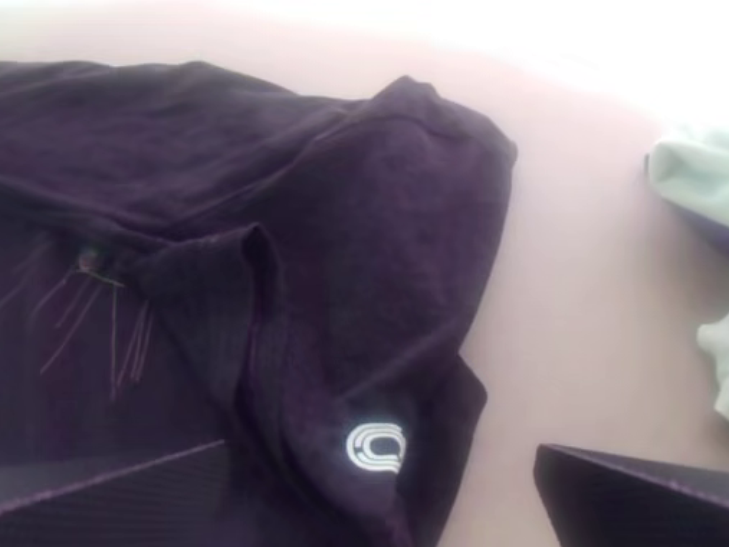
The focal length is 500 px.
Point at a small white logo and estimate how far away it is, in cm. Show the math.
Position in the image: (378, 448)
Opposite edges: (345, 448), (406, 448)
Size in the image = 406 − 345 = 61 px
Actual size ≈ 2.2 cm
Depth = focal length × actual size ÷ size in the image = 500 × 2.2 ÷ 61 = 18.0 cm
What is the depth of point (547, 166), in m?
0.285
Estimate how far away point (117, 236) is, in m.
0.236
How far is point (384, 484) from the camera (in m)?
0.164
